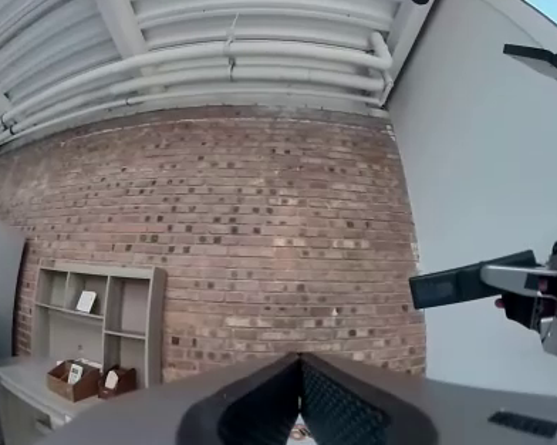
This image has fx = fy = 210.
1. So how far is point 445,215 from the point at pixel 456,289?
roughly 95.3 centimeters
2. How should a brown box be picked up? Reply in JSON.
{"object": "brown box", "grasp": "grip opposite sides", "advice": "keep it level so the contents don't spill"}
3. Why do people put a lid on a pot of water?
A lid traps heat, so the water boils sooner.
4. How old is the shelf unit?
Can't tell from the photo.
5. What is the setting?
It is an indoor room with a brick wall and white pipes near the ceiling.
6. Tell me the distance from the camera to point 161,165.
roughly 130.9 centimeters
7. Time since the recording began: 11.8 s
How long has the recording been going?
11.8 s
